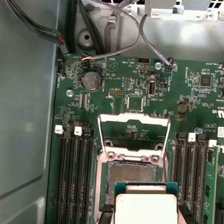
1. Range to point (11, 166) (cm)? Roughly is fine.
18 cm
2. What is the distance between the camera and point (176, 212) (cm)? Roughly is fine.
13 cm
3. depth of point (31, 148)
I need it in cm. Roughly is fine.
21 cm
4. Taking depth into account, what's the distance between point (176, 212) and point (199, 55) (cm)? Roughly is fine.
18 cm
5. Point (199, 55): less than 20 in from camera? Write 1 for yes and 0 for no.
1
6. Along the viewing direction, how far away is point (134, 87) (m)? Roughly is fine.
0.24 m
